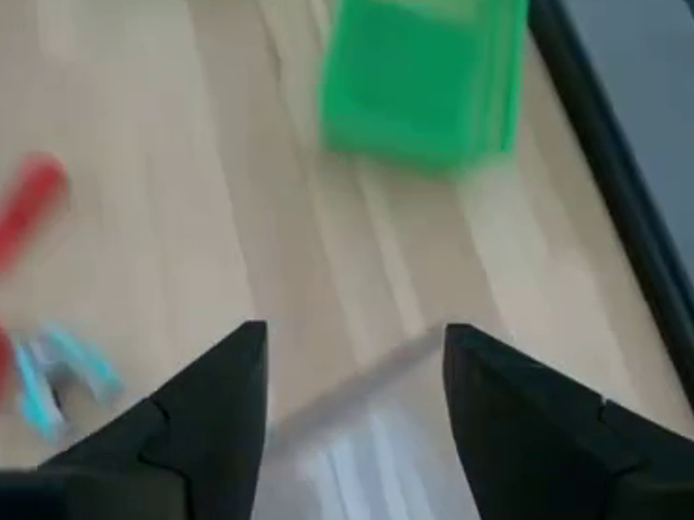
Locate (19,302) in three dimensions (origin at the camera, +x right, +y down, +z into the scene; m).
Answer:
(-0.174, 0.022, 0.310)

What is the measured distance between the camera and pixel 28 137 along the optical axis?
34.0cm

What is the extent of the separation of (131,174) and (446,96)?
0.692ft

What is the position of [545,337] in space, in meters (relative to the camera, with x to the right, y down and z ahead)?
(0.117, 0.046, 0.371)

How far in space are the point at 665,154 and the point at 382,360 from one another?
4.982 ft

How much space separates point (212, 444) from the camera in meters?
0.07

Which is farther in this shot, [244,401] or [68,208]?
[68,208]

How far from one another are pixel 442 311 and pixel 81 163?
0.23 meters

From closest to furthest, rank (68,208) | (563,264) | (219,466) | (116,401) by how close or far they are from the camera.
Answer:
(219,466) < (116,401) < (68,208) < (563,264)

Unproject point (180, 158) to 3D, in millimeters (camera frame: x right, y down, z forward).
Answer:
(-100, -61, 356)

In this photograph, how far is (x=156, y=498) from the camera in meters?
0.05

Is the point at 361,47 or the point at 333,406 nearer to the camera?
the point at 333,406

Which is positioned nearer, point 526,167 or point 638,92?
point 526,167

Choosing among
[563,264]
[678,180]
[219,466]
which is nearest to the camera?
[219,466]

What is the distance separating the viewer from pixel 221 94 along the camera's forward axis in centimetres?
37.6

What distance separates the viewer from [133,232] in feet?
1.10

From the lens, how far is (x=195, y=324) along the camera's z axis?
12.91 inches

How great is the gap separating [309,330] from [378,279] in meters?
0.05

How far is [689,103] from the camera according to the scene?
1.67 m

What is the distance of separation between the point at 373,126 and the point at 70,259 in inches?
7.19

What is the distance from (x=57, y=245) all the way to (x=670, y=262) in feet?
1.20

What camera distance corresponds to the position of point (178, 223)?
1.126 ft

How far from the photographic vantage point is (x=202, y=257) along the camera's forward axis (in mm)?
340
